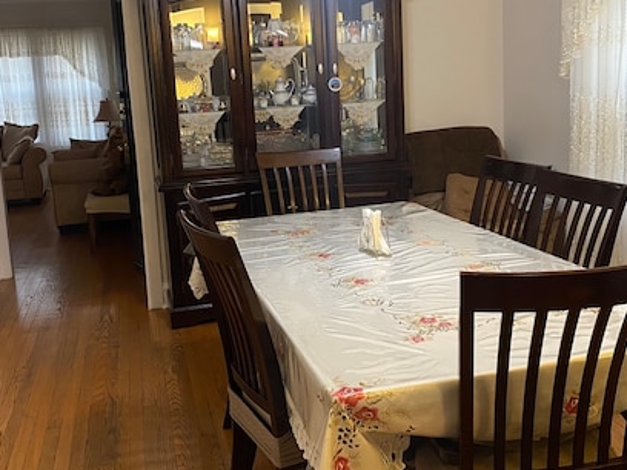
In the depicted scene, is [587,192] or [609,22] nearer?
[587,192]

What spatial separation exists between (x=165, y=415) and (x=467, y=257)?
141 centimetres

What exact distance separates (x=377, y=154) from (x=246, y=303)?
2450 mm

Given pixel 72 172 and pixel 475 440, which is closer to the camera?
pixel 475 440

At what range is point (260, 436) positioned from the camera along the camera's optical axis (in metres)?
1.86

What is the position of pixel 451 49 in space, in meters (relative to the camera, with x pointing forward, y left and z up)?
(4.37, -0.85, 1.15)

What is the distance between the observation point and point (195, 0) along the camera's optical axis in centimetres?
363

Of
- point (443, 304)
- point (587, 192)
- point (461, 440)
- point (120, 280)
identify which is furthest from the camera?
point (120, 280)

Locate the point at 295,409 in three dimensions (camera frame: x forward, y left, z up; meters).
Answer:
(1.65, 0.04, -0.40)

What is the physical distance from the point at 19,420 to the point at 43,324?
1190 mm

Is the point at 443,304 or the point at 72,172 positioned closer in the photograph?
the point at 443,304

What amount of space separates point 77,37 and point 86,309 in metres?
6.14

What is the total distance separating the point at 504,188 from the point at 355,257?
2.60 ft

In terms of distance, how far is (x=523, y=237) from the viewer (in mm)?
2530

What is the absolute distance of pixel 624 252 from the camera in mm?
3362

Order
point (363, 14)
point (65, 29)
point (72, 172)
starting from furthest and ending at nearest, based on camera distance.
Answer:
point (65, 29), point (72, 172), point (363, 14)

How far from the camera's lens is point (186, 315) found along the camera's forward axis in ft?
12.5

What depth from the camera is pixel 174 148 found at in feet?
12.0

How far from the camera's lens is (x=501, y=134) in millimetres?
4509

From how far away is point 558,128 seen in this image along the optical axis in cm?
390

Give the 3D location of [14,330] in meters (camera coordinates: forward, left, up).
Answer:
(3.91, 1.63, -0.52)

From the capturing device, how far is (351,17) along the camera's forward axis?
3.86 metres

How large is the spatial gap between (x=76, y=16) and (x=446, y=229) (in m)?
8.01
